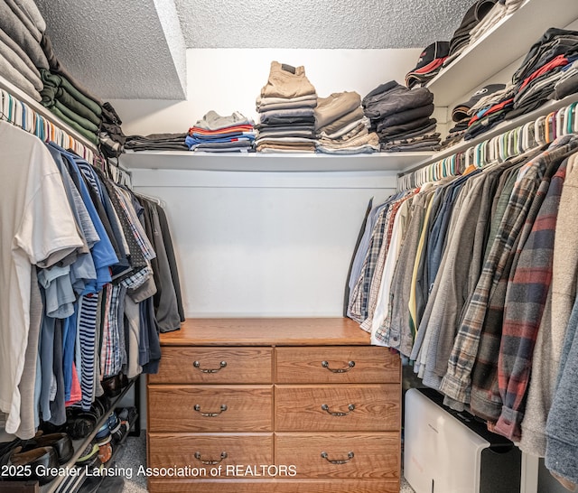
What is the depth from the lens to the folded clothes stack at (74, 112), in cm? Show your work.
Opposite edges: (40, 70), (97, 145)
Actual size across the line of sight ~ 36.0 cm
Size in pixels = sqrt((97 - 40)**2 + (145 - 70)**2) = 94 px
Focal length ~ 340 px
Depth = focal length * actual size / size in pixels = 340 * 36.0 / 94 = 130.2 cm
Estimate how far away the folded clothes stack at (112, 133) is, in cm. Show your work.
Opposite edges: (109, 102), (109, 157)
Actual size across the line of sight ~ 25.4 cm
Size in pixels = 157 - 102 = 55 px
Depth = focal length * actual size / size in pixels = 340 * 25.4 / 55 = 157.0 cm
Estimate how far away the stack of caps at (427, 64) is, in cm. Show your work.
Opposite edges: (442, 40), (410, 88)
Actual size across the line of sight ~ 29.5 cm
Size in pixels = sqrt((442 - 410)**2 + (88 - 40)**2) = 58 px
Depth = focal length * actual size / size in pixels = 340 * 29.5 / 58 = 172.9 cm
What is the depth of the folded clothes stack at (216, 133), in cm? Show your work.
Opposite edges: (186, 135), (255, 134)
Actual size across the line of sight ~ 35.2 cm
Size in pixels = sqrt((255 - 186)**2 + (135 - 134)**2) = 69 px
Depth = focal length * actual size / size in pixels = 340 * 35.2 / 69 = 173.4 cm
